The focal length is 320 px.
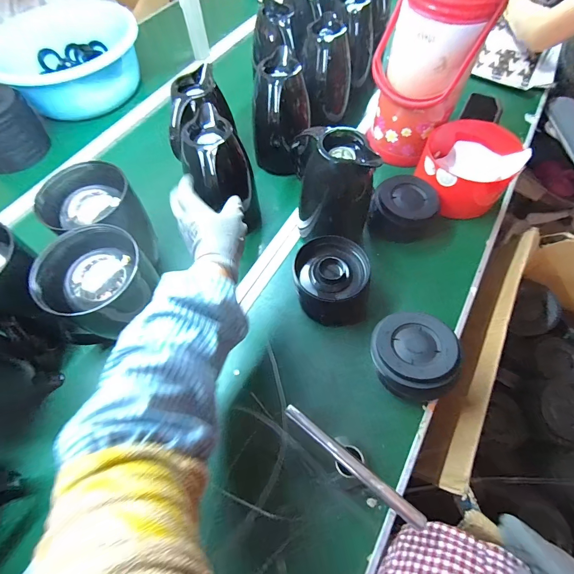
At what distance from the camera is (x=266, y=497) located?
0.45 m

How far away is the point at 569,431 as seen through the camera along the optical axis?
2.161 feet

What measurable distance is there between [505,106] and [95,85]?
1.07 m

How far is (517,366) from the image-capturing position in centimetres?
68.1

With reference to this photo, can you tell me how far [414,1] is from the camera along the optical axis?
51.0cm

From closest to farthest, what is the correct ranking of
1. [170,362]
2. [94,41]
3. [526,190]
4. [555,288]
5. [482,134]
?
[170,362] → [482,134] → [555,288] → [94,41] → [526,190]

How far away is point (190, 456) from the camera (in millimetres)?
279

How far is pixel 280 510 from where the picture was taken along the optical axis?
0.44 metres

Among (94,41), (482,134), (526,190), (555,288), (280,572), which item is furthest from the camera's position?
(526,190)

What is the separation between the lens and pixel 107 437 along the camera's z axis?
25.3cm

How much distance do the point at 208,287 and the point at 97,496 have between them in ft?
0.64

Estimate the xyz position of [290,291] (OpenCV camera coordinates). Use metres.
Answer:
(0.006, 0.008, 0.583)

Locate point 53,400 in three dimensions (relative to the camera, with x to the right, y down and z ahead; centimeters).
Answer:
(-37.4, 18.2, 51.4)

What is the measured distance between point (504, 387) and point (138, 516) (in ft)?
2.38

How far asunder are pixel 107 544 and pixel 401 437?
39.6 centimetres

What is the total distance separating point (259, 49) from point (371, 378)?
75.8cm

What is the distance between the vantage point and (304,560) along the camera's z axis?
16.17 inches

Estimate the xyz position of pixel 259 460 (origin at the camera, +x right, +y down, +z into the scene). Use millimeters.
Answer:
(-40, 252, 466)

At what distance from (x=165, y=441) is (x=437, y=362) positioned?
14.09 inches

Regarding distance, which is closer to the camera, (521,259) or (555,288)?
(521,259)

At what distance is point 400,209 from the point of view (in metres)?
0.59

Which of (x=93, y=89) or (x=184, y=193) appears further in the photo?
(x=93, y=89)

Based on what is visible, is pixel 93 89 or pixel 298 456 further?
pixel 93 89
